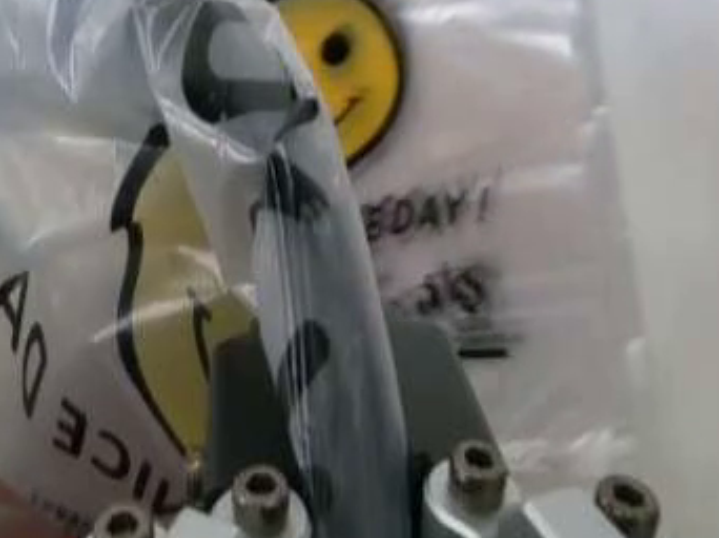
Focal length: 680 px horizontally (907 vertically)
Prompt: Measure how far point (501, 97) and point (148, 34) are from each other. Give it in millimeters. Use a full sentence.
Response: From point (501, 97) to point (148, 34) it is 329 mm.

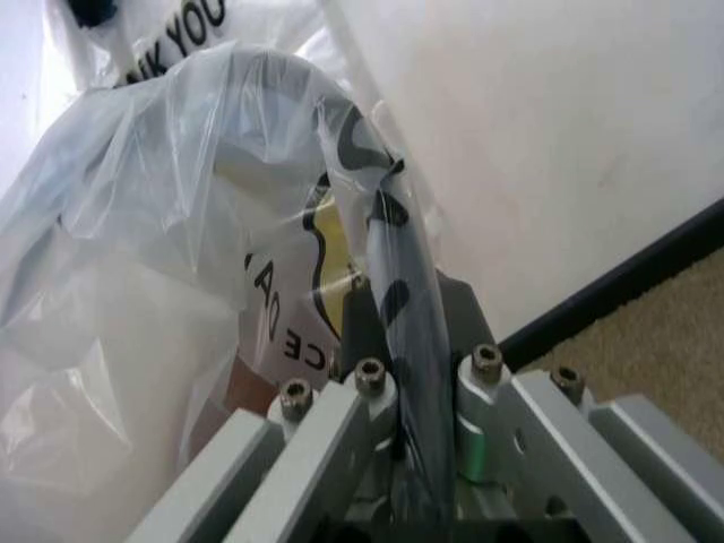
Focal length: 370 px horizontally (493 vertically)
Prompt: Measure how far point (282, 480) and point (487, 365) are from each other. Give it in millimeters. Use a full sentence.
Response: From point (282, 480) to point (487, 365) it is 53 mm.

